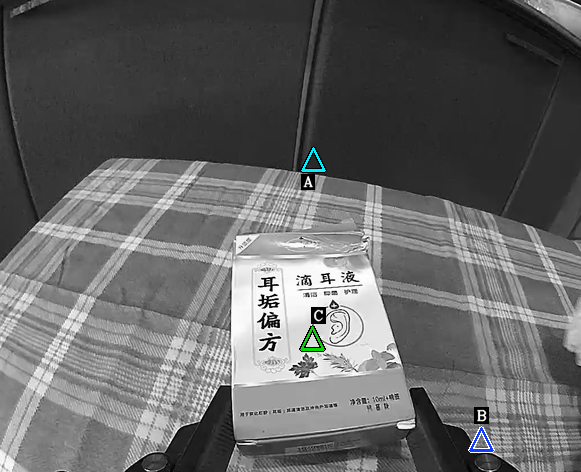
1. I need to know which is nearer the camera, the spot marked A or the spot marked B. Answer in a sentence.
Between the spot marked A and the spot marked B, the lens is nearest to the spot marked B.
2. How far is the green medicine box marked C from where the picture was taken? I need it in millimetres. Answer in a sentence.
The green medicine box marked C has a depth from the camera of 112 mm.
